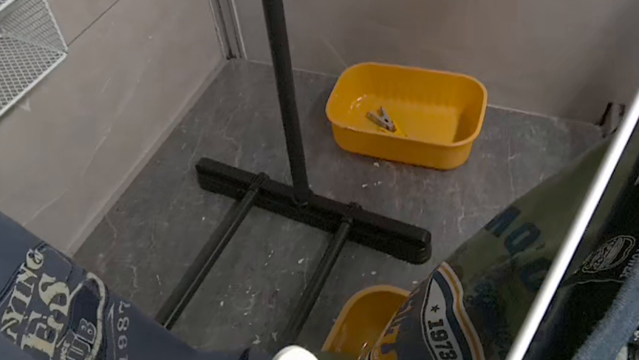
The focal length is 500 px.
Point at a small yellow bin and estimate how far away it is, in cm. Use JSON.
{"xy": [434, 104], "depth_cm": 86.9}
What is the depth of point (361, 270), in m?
0.690
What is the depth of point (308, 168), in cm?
82.5
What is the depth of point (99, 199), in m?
0.823
